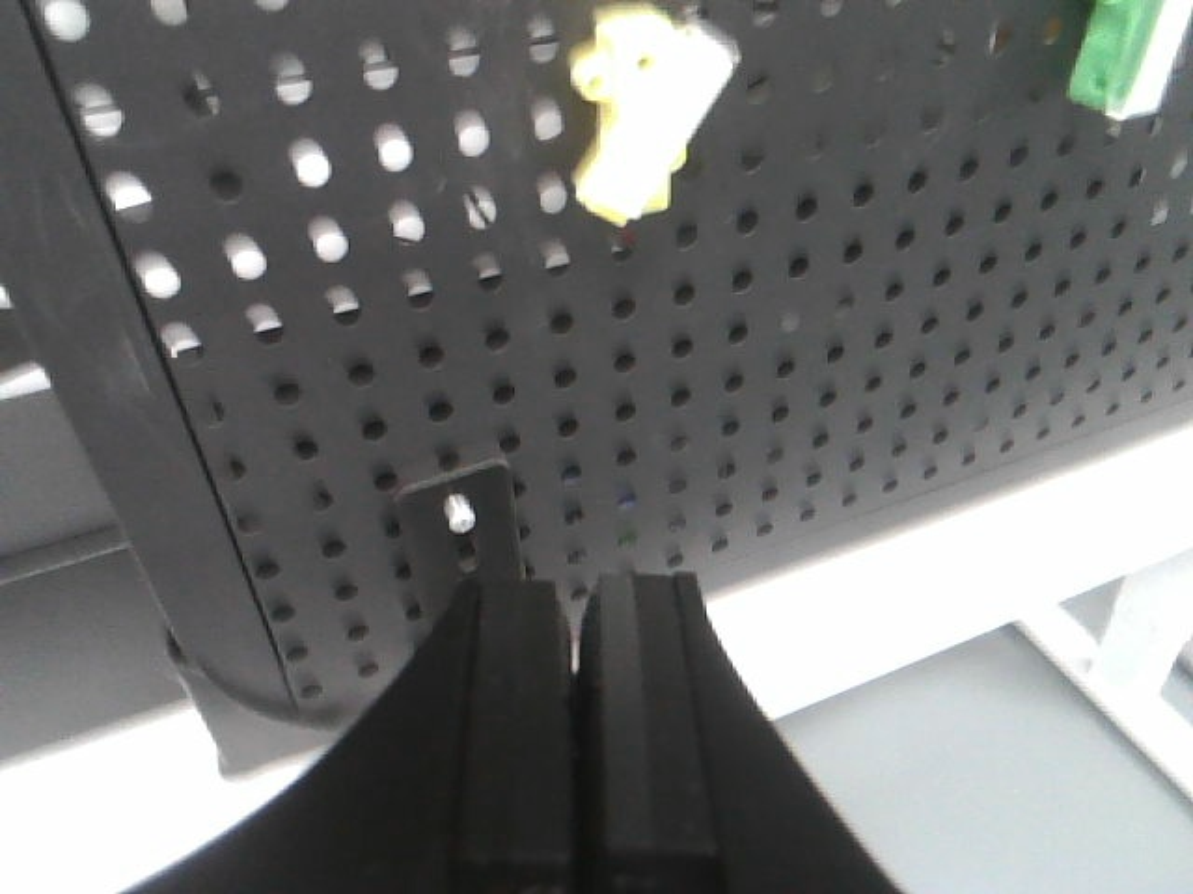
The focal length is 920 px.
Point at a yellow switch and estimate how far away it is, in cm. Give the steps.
Pixel: (642, 110)
Endpoints: (571, 81), (690, 139)
Span in pixels = √((690 - 571)² + (139 - 81)²) = 132 px
Real span ≈ 2.6 cm
Depth = focal length · real span / span in pixels = 920 · 2.6 / 132 = 18.1 cm
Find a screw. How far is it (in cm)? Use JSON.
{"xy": [459, 516], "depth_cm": 22.9}
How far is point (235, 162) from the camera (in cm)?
16.9
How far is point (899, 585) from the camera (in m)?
0.309
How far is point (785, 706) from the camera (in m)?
0.293
